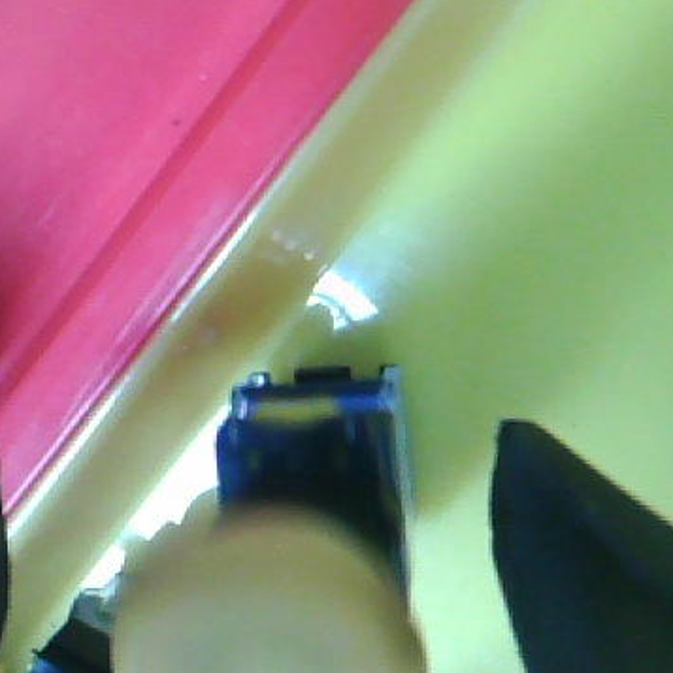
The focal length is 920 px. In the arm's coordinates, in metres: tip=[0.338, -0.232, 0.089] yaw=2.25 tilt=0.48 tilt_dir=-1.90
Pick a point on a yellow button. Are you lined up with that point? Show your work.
Yellow button: pixel (272, 634)
Spot straight below the gripper: (255, 504)
Error right in the image ~ 0.005 m
Error up in the image ~ -0.012 m
Image right, in the arm's axes = (cos(yaw), sin(yaw)) = (cos(2.25), sin(2.25)) = (-0.628, 0.778)
Image up, in the arm's axes = (-sin(yaw), cos(yaw)) = (-0.778, -0.628)
Move = error right * image right + error up * image up = 0.005 * (-0.628, 0.778) + (-0.012) * (-0.778, -0.628) = (0.006, 0.011) m
Goal = tip + move = (0.338, -0.232) + (0.006, 0.011) = (0.344, -0.221) m
Length of the move = sqrt(0.006**2 + 0.011**2) = 0.013 m
Lined up (within 0.02 m)? 0.013 < 0.02, so yes
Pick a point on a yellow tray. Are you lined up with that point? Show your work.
Yellow tray: pixel (621, 161)
Spot straight below the gripper: (255, 504)
Error right in the image ~ 0.052 m
Error up in the image ~ 0.049 m
Image right, in the arm's axes = (cos(yaw), sin(yaw)) = (cos(2.25), sin(2.25)) = (-0.628, 0.778)
Image up, in the arm's axes = (-sin(yaw), cos(yaw)) = (-0.778, -0.628)
Move = error right * image right + error up * image up = 0.052 * (-0.628, 0.778) + 0.049 * (-0.778, -0.628) = (-0.071, 0.010) m
Goal = tip + move = (0.338, -0.232) + (-0.071, 0.010) = (0.267, -0.222) m
Length of the move = sqrt((-0.071)**2 + 0.010**2) = 0.072 m
Lined up (within 0.02 m)? 0.072 >= 0.02, so no
